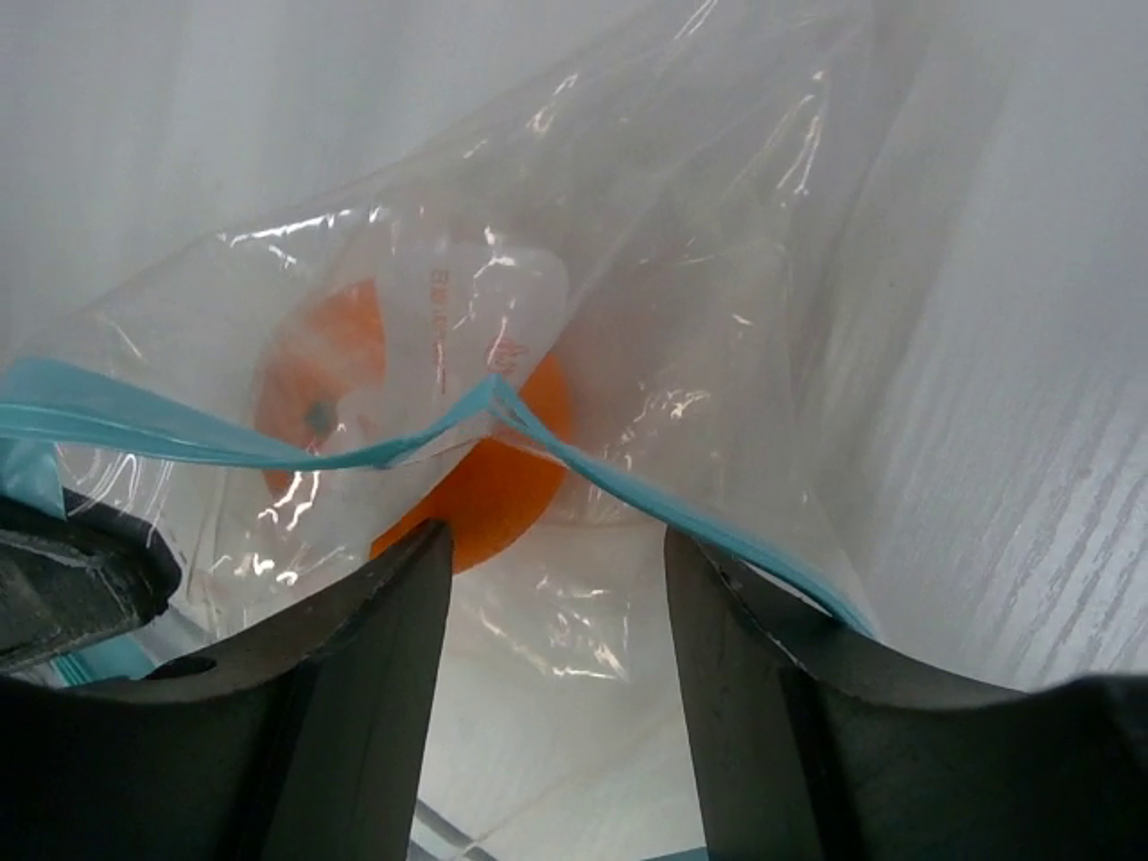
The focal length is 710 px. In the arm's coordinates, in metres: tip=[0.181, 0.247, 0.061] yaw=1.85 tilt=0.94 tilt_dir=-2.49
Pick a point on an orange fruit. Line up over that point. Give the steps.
Orange fruit: pixel (487, 494)
Where the gripper would land: (638, 507)
Error right in the image ≈ -0.017 m
Error up in the image ≈ 0.007 m
Image right, in the arm's axes = (cos(yaw), sin(yaw)) = (cos(1.85), sin(1.85)) = (-0.276, 0.961)
Image up, in the arm's axes = (-sin(yaw), cos(yaw)) = (-0.961, -0.276)
Move = error right * image right + error up * image up = -0.017 * (-0.276, 0.961) + 0.007 * (-0.961, -0.276) = (-0.002, -0.018) m
Goal = tip + move = (0.181, 0.247) + (-0.002, -0.018) = (0.179, 0.229) m
Length of the move = sqrt((-0.002)^2 + (-0.018)^2) = 0.018 m
Already lined up (within 0.02 m)? 0.018 < 0.02, so yes
